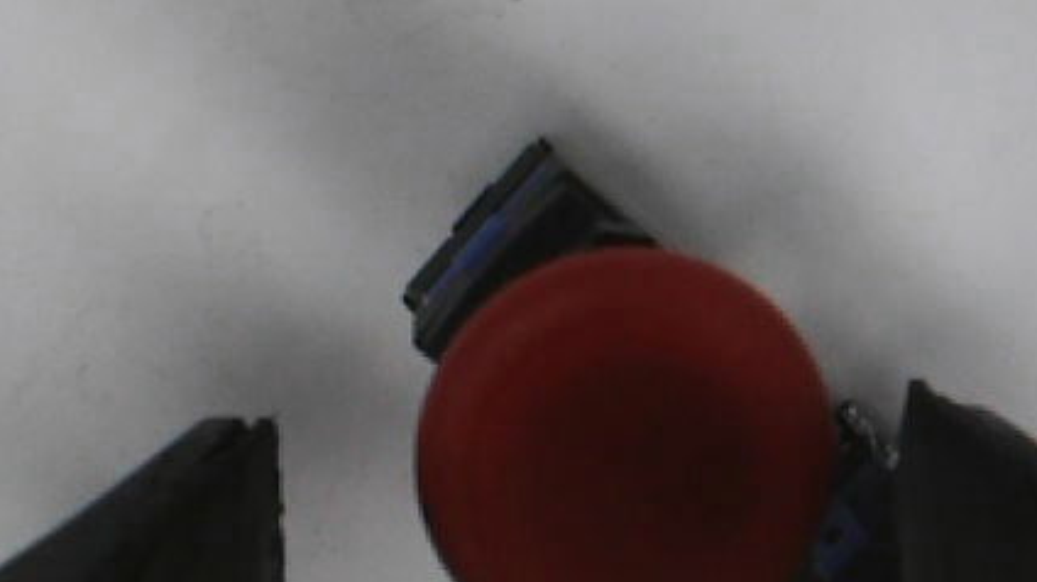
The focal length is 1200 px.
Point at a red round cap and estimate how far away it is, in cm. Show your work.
Position in the image: (624, 441)
Opposite edges: (419, 453), (832, 453)
Apparent span = 832 - 419 = 413 px
Physical span: about 3.8 cm
Depth = focal length * physical span / apparent span = 1200 * 3.8 / 413 = 11.0 cm
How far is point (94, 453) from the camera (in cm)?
17.9
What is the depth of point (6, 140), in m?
0.170
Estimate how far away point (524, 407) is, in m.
0.106
